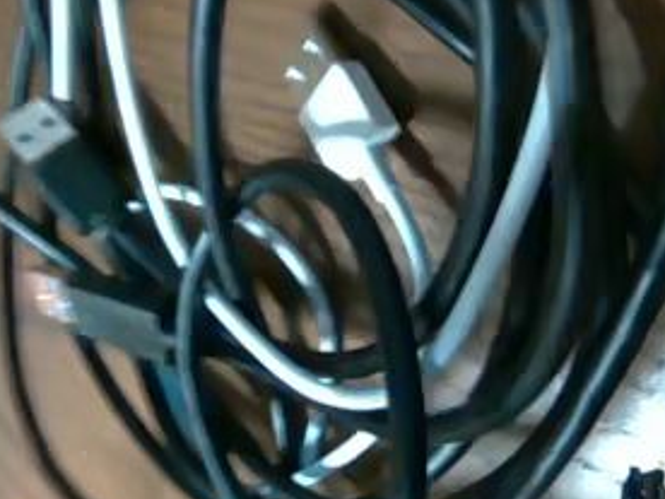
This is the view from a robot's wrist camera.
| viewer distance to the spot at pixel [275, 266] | 15.2 centimeters |
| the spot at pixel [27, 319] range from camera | 23.2 centimeters |
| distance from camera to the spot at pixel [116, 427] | 21.0 centimeters |
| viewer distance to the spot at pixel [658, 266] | 9.2 centimeters |
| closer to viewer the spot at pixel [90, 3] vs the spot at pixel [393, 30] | the spot at pixel [393, 30] |
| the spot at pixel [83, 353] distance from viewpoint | 19.7 centimeters |
